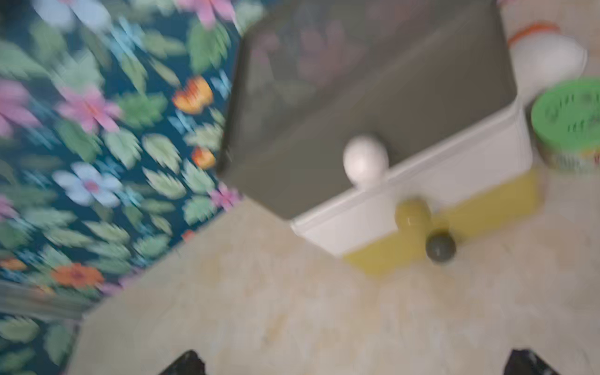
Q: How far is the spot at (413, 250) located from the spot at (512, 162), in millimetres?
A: 124 mm
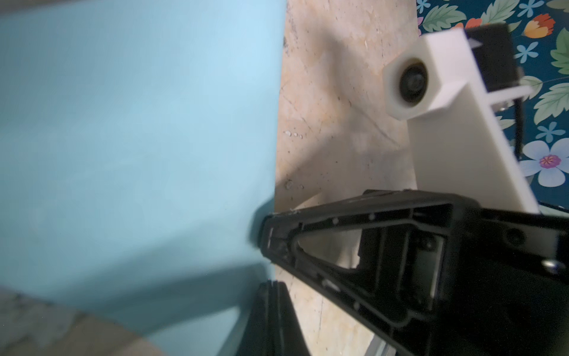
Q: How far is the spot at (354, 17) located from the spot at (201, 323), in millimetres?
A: 233 mm
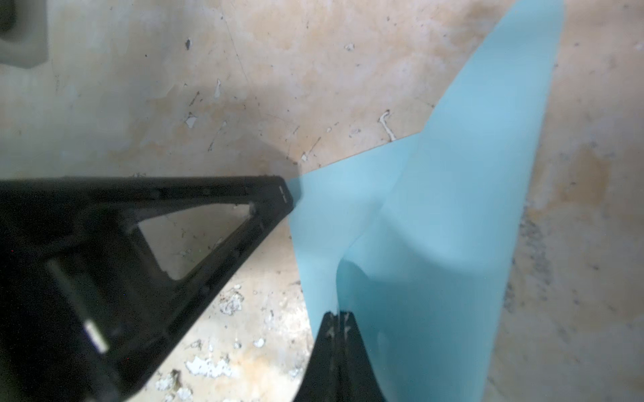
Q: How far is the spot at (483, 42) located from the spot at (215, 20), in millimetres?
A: 147 mm
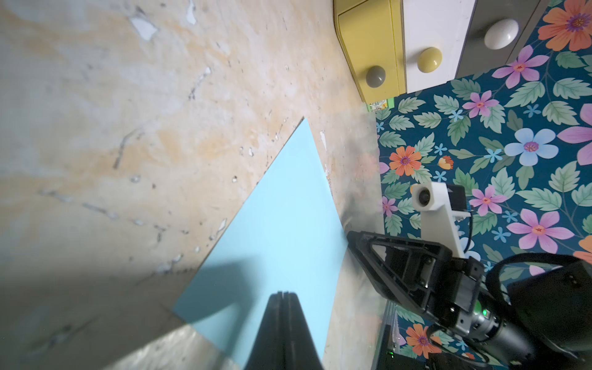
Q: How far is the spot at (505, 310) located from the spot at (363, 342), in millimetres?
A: 160 mm
